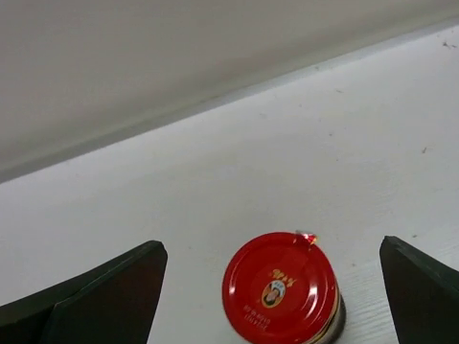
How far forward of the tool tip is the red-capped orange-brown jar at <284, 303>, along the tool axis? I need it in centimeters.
About 0.8 centimeters.
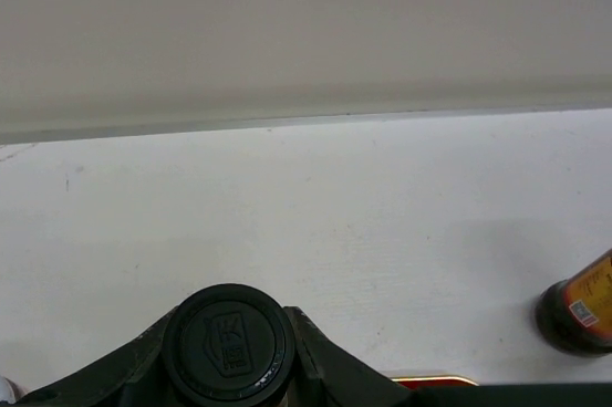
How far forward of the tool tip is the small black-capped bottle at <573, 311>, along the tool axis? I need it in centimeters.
About 10.0 centimeters.
